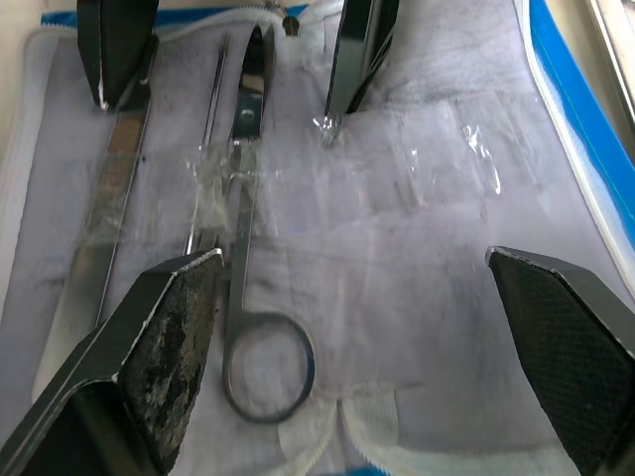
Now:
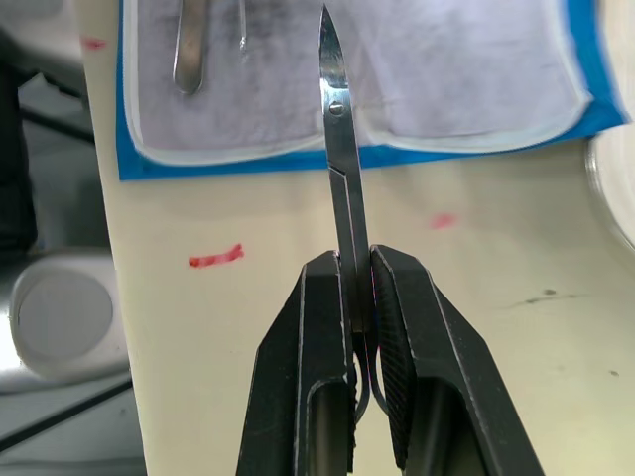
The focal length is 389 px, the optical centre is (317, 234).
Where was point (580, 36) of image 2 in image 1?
out of view
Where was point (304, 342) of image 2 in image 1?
on the gripper
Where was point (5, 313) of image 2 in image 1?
out of view
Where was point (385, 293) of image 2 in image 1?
on the gripper
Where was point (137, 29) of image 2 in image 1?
[6, 299]
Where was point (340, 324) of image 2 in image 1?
on the gripper
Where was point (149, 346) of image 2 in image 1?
out of view
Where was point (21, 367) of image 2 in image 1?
out of view
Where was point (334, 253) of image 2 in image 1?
on the gripper
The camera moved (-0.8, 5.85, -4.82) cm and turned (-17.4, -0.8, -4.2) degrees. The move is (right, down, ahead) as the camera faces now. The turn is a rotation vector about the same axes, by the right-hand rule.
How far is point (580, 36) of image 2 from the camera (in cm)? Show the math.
Match in image 1: out of view, so can't triangulate
Estimated depth ≈ 15.5 cm
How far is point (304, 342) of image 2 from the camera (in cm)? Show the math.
Match in image 1: it moves with the camera, so can't triangulate
Estimated depth ≈ 6.4 cm
